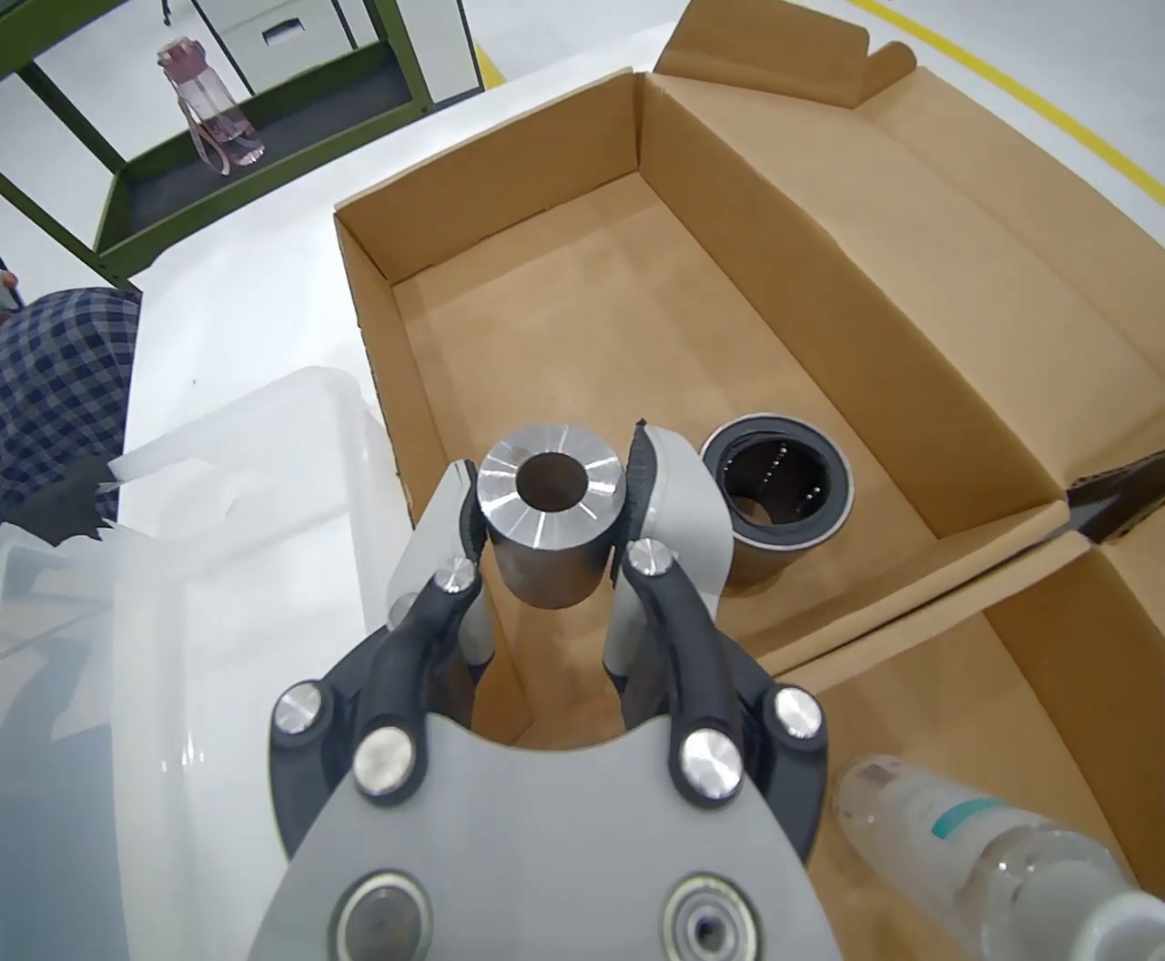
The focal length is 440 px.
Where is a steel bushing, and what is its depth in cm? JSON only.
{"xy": [546, 546], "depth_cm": 10.1}
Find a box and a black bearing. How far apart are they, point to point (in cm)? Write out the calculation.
Box: pixel (591, 318), depth ~ 27.0 cm
Black bearing: pixel (782, 550), depth ~ 13.5 cm
Difference in the image plane ~ 12.9 cm
Depth difference = 27.0 - 13.5 = 13.5 cm
Distance = sqrt(difference in the image plane**2 + depth difference**2) = sqrt(12.9**2 + 13.5**2) = 18.7 cm
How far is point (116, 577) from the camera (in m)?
0.232
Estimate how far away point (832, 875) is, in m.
0.151
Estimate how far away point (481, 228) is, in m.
0.306
